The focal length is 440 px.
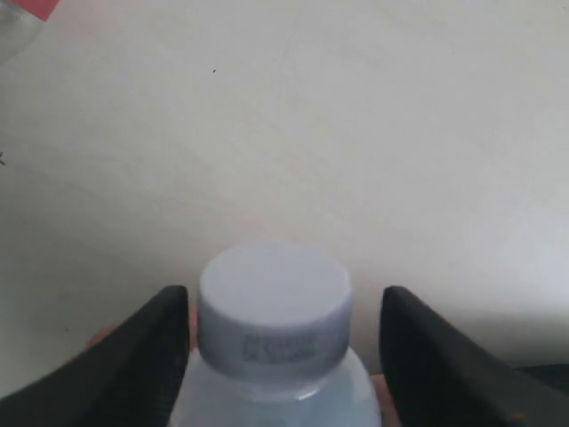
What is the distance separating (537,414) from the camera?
0.063m

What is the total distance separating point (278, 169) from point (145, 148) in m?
0.076

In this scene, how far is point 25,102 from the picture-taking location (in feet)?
0.761

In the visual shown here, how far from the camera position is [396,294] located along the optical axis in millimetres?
109

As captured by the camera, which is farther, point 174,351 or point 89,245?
point 89,245

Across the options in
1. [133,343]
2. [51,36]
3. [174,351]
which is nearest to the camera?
[133,343]

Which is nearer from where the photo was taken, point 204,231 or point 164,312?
point 164,312

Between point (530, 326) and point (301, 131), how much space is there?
0.693 ft

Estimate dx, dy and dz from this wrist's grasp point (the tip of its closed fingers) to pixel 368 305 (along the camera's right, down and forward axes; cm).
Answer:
(5.4, 3.8, 16.5)

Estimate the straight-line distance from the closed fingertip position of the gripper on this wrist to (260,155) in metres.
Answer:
0.147

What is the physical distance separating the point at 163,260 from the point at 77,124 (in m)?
0.089

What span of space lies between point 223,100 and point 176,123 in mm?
29

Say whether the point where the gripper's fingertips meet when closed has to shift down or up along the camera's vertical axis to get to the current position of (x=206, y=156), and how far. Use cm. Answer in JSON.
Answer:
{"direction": "up", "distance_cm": 5.6}

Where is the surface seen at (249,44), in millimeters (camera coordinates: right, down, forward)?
(-19, -83, 242)

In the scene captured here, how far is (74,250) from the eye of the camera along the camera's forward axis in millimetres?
251

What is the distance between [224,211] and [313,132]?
0.070 m

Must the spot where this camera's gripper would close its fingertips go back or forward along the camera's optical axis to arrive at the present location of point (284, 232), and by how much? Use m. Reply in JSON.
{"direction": "forward", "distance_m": 0.147}

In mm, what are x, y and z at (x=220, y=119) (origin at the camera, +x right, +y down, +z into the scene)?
(-35, -43, 248)

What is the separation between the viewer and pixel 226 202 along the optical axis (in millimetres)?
258

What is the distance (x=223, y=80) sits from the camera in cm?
24.4

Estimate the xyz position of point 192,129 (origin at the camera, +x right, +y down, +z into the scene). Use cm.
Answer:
(-5.1, -3.7, 24.7)

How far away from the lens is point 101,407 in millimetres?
66

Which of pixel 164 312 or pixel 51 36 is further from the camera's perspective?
pixel 51 36

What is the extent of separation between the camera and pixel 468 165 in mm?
275

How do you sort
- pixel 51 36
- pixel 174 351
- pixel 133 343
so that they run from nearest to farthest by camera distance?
pixel 133 343 < pixel 174 351 < pixel 51 36

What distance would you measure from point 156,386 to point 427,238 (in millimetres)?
222

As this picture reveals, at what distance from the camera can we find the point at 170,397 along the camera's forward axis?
10.4 centimetres
